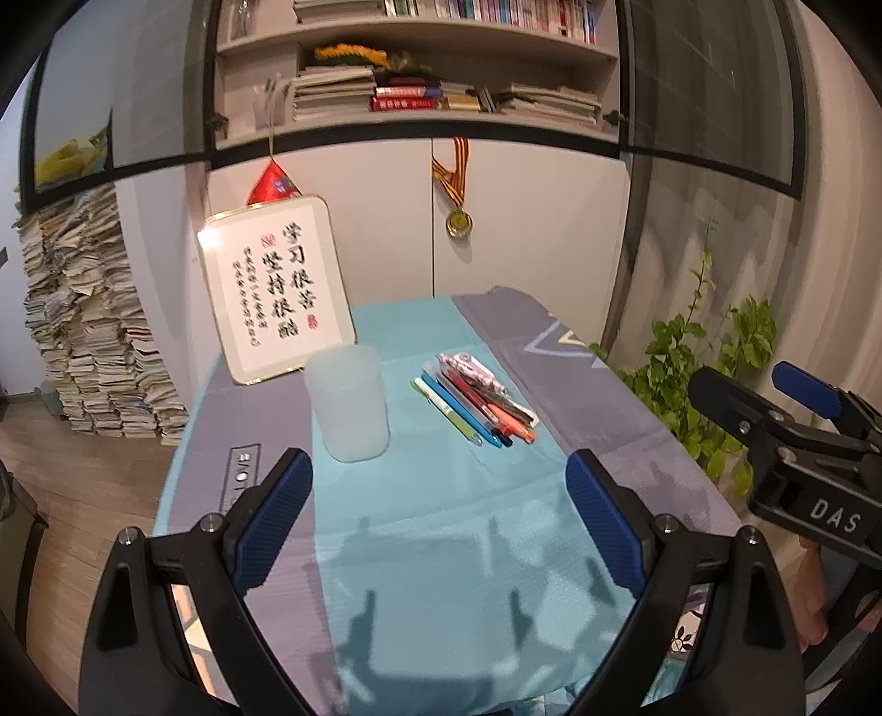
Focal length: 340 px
### How broad is the frosted plastic cup?
6.5 cm wide.

### Which one's nearer, the frosted plastic cup or the medal at <457, 222>?
The frosted plastic cup is nearer the lens.

### What does the frosted plastic cup measure lengthwise?
Estimated 11.2 cm.

